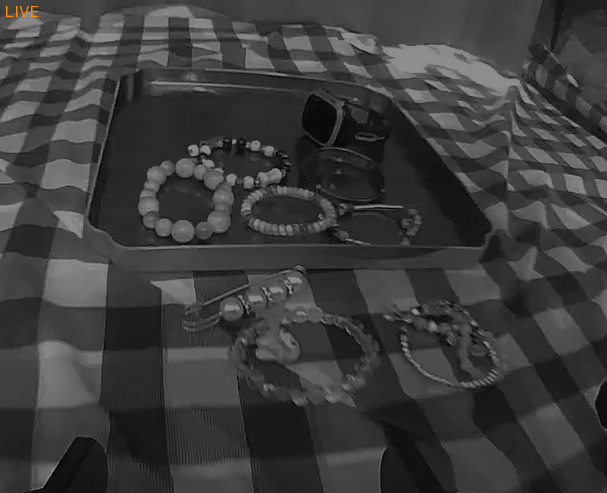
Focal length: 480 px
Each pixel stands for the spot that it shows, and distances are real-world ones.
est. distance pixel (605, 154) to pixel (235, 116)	49.5 cm
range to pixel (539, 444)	20.3 cm
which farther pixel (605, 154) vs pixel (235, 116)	Pixel (605, 154)
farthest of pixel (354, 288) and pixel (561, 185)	Pixel (561, 185)
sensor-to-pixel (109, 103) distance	36.6 cm
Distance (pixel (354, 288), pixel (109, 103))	25.8 cm
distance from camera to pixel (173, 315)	22.0 cm
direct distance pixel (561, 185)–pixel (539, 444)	31.2 cm
